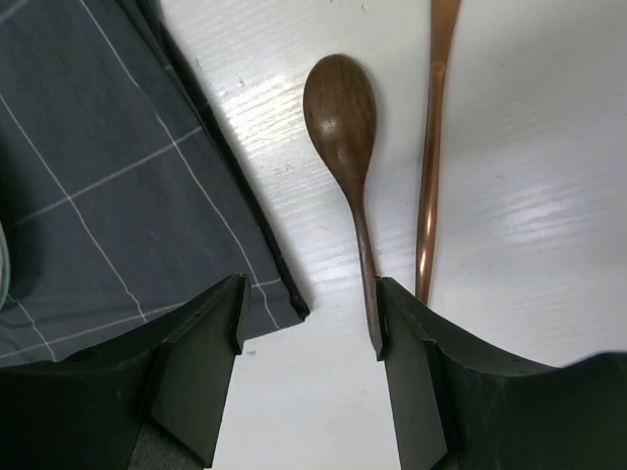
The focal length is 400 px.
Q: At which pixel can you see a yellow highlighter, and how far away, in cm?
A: I don't see the yellow highlighter anywhere in the frame.
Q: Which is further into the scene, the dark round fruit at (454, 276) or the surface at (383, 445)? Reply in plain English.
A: I don't see the dark round fruit anywhere in the frame.
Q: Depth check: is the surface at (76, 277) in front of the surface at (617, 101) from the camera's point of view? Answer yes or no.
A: no
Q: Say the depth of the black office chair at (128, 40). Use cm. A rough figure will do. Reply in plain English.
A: I can't tell, because I don't see any black office chair.
